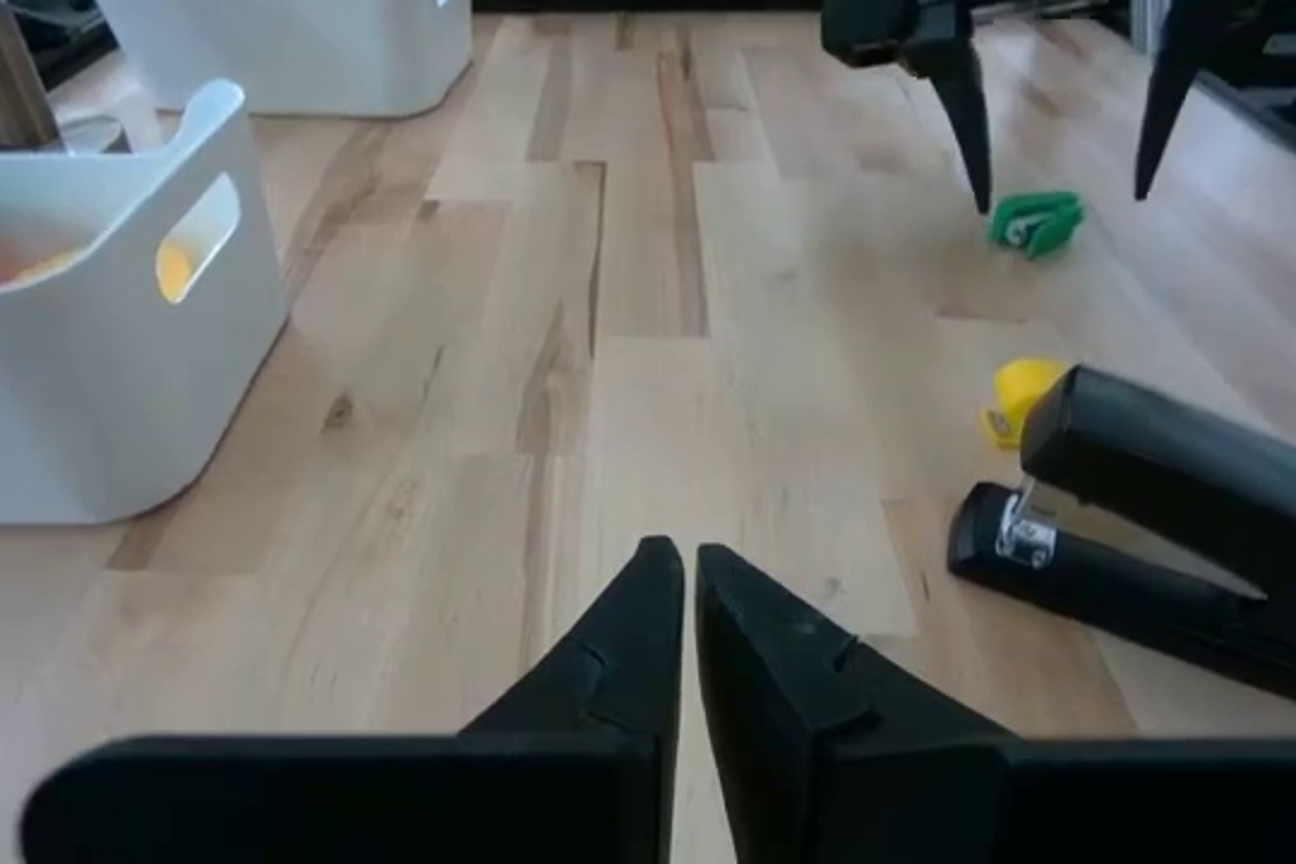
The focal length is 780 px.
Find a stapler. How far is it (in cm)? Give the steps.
Pixel: (1182, 531)
Endpoints: (1155, 646), (1238, 426)
Apparent span = √((1238 - 1155)² + (646 - 426)²) = 235 px
Physical span ≈ 5.7 cm
Distance from the camera = focal length · physical span / apparent span = 780 · 5.7 / 235 = 18.9 cm
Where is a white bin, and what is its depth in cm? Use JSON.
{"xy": [42, 392], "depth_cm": 18.6}
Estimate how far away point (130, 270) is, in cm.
19.3
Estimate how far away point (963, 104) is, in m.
0.331
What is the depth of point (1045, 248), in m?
0.335
